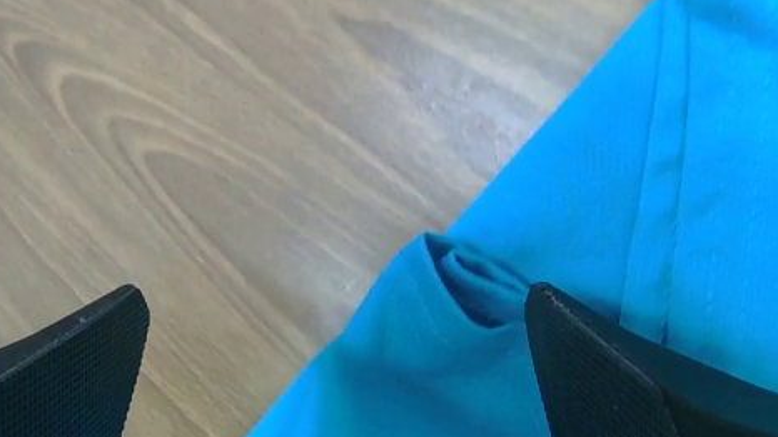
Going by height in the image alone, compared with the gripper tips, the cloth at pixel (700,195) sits higher.
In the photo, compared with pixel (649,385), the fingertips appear higher.
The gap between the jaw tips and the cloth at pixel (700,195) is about 8.6 centimetres.
